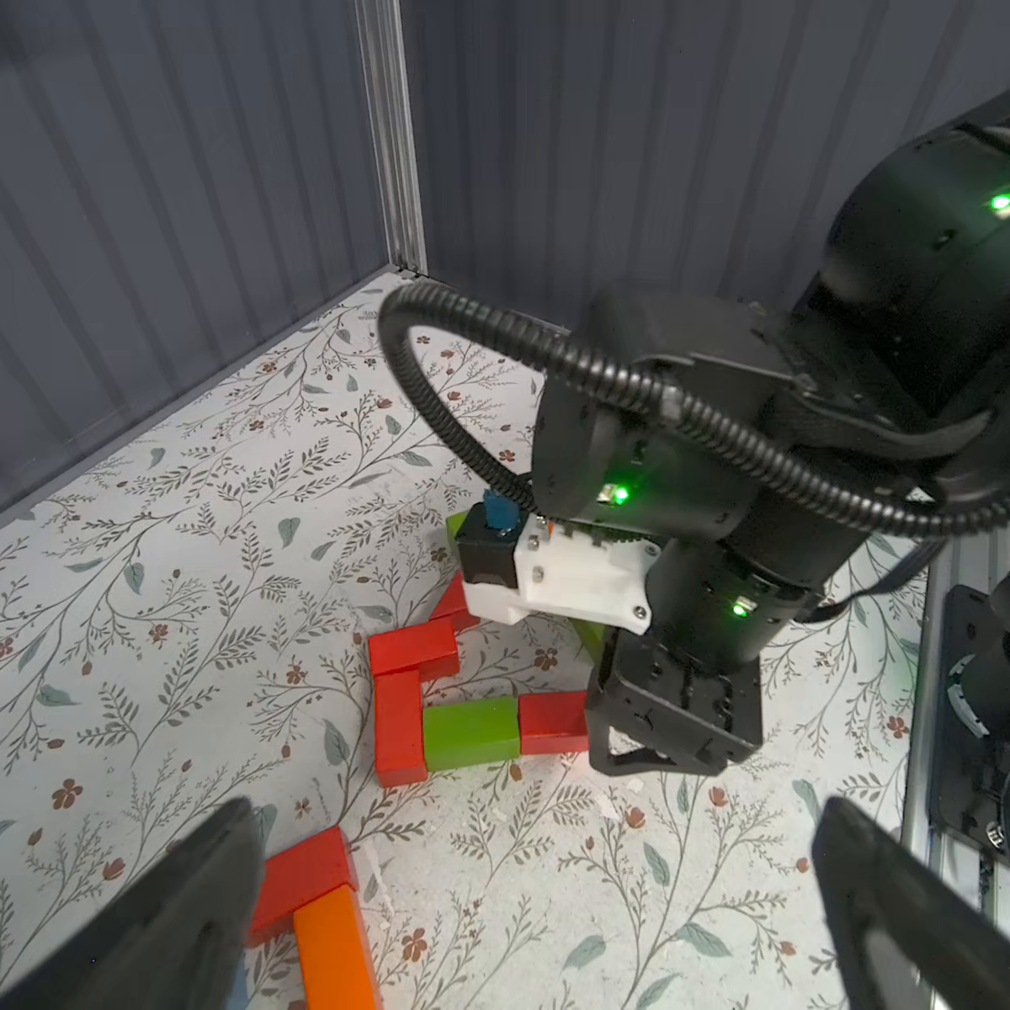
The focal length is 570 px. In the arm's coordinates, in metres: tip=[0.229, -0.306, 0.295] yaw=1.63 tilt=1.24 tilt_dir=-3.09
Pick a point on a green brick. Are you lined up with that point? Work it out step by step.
Green brick: at (470, 734)
Spot straight below the gripper: (516, 1006)
Error right in the image ≈ -0.032 m
Error up in the image ≈ 0.122 m
Image right, in the arm's axes = (cos(yaw), sin(yaw)) = (cos(1.63), sin(1.63)) = (-0.059, 0.998)
Image up, in the arm's axes = (-sin(yaw), cos(yaw)) = (-0.998, -0.059)
Move = error right · image right + error up · image up = -0.032 · (-0.059, 0.998) + 0.122 · (-0.998, -0.059) = (-0.120, -0.039) m
New position = tip + move = (0.229, -0.306) + (-0.120, -0.039) = (0.109, -0.345) m
Distance to move = √((-0.120)² + (-0.039)²) = 0.126 m
Lined up (within 0.02 m)? 0.126 ≥ 0.02, so no
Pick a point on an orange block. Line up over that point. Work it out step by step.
Orange block: at (335, 955)
Spot straight below the gripper: (516, 1006)
Error right in the image ≈ -0.091 m
Error up in the image ≈ 0.015 m
Image right, in the arm's axes = (cos(yaw), sin(yaw)) = (cos(1.63), sin(1.63)) = (-0.059, 0.998)
Image up, in the arm's axes = (-sin(yaw), cos(yaw)) = (-0.998, -0.059)
Move = error right · image right + error up · image up = -0.091 · (-0.059, 0.998) + 0.015 · (-0.998, -0.059) = (-0.010, -0.092) m
New position = tip + move = (0.229, -0.306) + (-0.010, -0.092) = (0.219, -0.398) m
Distance to move = √((-0.010)² + (-0.092)²) = 0.093 m
Lined up to begin with (within 0.02 m)? 0.093 ≥ 0.02, so no
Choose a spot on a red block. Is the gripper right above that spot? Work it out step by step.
Red block: at (548, 713)
Spot straight below the gripper: (516, 1006)
Error right in the image ≈ 0.018 m
Error up in the image ≈ 0.136 m
Image right, in the arm's axes = (cos(yaw), sin(yaw)) = (cos(1.63), sin(1.63)) = (-0.059, 0.998)
Image up, in the arm's axes = (-sin(yaw), cos(yaw)) = (-0.998, -0.059)
Move = error right · image right + error up · image up = 0.018 · (-0.059, 0.998) + 0.136 · (-0.998, -0.059) = (-0.137, 0.010) m
New position = tip + move = (0.229, -0.306) + (-0.137, 0.010) = (0.092, -0.296) m
Distance to move = √((-0.137)² + 0.010²) = 0.137 m
Lined up (within 0.02 m)? 0.137 ≥ 0.02, so no
